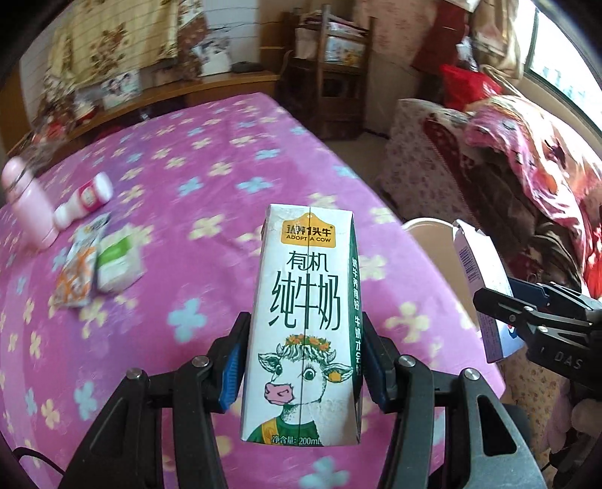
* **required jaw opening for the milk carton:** 46 mm.
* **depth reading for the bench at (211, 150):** 359 mm.
